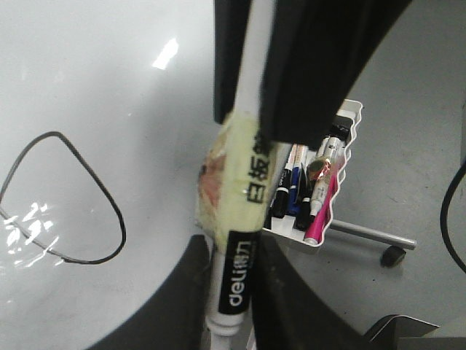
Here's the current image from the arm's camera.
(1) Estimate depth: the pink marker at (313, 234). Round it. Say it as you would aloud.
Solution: Forty-one centimetres
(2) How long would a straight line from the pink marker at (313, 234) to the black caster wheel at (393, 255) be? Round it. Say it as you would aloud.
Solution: Eighty-five centimetres
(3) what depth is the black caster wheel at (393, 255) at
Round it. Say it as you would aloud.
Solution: One hundred twelve centimetres
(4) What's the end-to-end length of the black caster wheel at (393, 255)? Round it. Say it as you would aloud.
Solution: Eight centimetres
